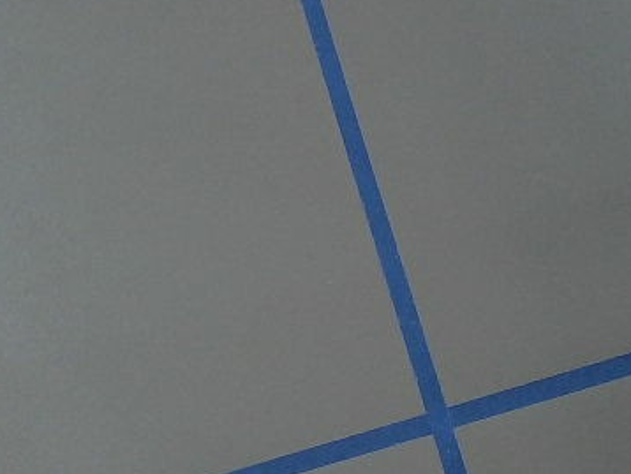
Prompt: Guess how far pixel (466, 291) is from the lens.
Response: about 389 millimetres

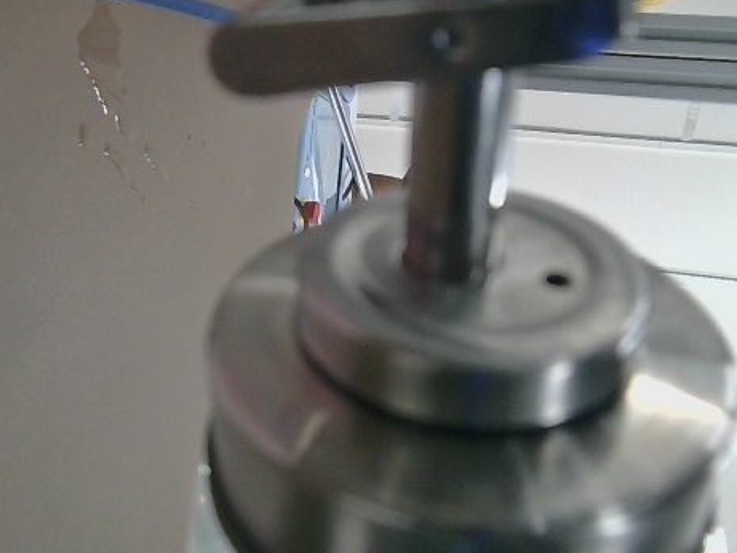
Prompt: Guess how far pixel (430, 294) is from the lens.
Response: about 123 millimetres

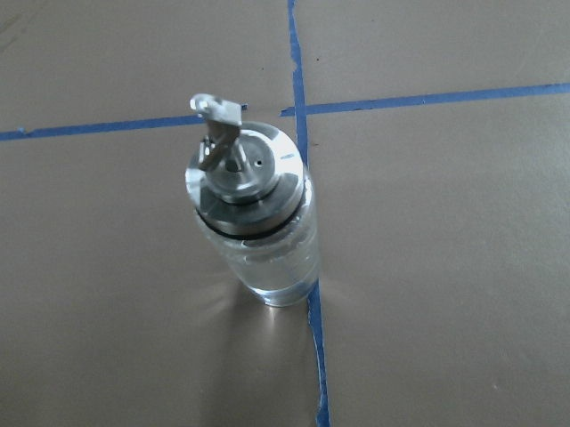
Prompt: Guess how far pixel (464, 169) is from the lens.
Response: about 354 millimetres

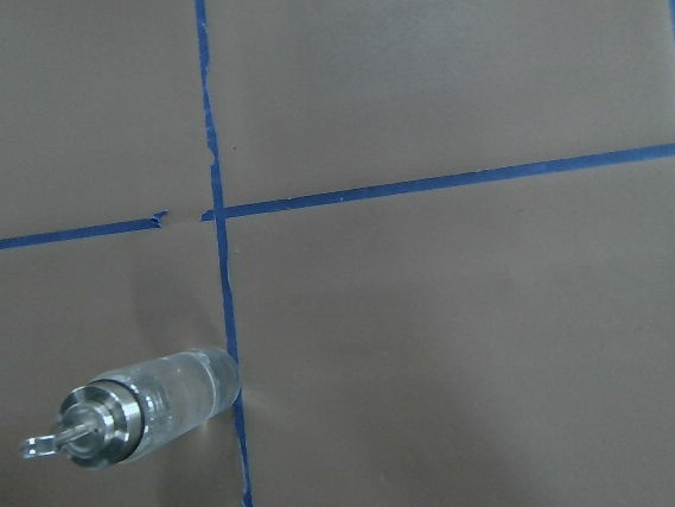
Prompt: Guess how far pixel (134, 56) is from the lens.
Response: about 522 millimetres

